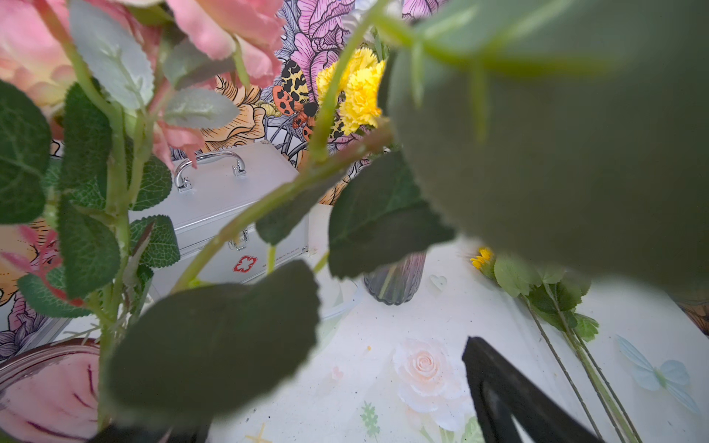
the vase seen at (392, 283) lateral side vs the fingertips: right
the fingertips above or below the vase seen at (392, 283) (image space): below
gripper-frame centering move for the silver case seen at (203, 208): 196 mm left / 59 mm down
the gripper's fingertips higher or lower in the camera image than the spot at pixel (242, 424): higher
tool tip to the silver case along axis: 245 mm
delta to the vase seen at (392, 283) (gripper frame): 75 mm right / 192 mm down / 254 mm forward
